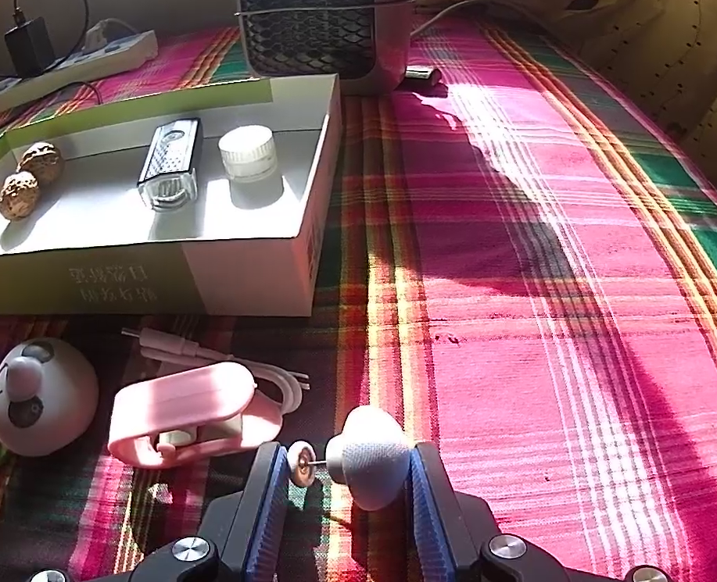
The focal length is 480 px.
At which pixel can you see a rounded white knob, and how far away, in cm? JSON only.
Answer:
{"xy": [370, 457], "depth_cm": 10.6}

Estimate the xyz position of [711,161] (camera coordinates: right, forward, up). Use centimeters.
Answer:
(54.1, 57.8, 21.3)

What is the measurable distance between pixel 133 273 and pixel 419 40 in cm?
37.4

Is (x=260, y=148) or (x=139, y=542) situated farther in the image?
(x=260, y=148)

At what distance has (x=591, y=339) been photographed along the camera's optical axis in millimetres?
154

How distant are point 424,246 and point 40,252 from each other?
0.483 ft

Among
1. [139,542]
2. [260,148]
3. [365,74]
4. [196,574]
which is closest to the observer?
[196,574]

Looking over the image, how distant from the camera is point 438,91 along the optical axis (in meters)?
0.308

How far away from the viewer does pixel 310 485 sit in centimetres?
12.3

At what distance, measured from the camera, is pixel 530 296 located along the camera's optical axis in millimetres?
169

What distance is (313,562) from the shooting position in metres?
0.108

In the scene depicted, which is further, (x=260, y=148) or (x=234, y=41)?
(x=234, y=41)

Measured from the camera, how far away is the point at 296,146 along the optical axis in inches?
9.89

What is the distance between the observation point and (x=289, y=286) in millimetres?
155

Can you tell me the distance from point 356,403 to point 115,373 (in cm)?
8.7

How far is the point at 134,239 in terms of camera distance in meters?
0.205

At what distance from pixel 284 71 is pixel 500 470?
27.3 cm

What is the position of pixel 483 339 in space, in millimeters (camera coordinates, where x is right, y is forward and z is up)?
(42, 157, -16)
